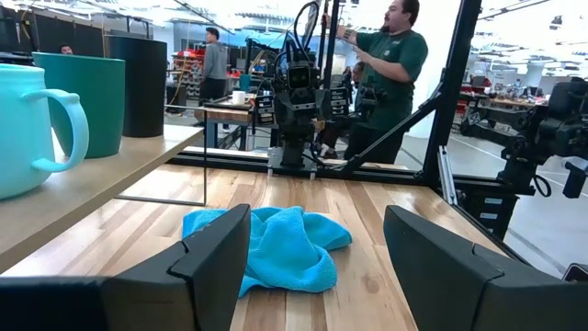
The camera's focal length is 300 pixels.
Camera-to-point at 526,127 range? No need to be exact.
72 centimeters

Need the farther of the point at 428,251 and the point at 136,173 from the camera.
The point at 136,173

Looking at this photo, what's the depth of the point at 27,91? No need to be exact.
20 centimeters

